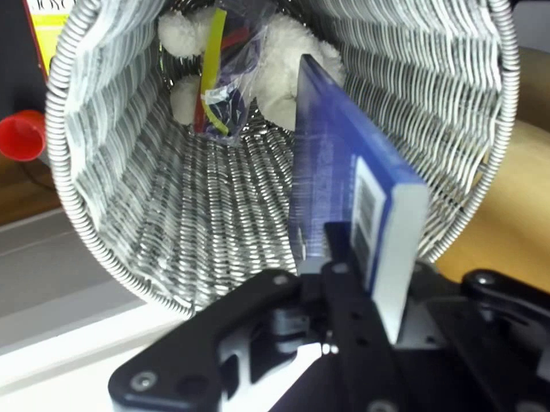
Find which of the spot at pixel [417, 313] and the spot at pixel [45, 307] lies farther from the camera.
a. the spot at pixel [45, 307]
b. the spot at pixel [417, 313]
a.
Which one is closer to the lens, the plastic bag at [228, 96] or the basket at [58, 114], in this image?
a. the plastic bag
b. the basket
b.
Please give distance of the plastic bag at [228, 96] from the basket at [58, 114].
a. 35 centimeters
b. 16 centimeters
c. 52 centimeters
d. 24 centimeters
d.
